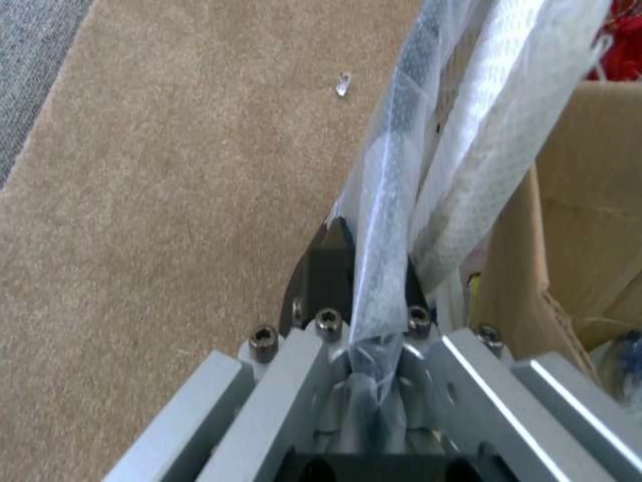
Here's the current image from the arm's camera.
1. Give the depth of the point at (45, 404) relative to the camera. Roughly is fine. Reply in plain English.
Approximately 30 cm.
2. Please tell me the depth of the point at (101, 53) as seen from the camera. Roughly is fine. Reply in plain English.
Somewhere near 45 cm.
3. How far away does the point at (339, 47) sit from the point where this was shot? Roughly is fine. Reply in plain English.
Roughly 56 cm from the viewpoint.
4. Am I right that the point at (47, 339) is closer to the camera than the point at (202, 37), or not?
Yes
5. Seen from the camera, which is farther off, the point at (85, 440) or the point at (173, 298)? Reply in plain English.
The point at (173, 298) is the farther one.
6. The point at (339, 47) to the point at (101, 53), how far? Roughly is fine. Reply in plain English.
Somewhere around 36 cm.
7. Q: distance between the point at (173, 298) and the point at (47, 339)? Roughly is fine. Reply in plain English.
About 12 cm apart.
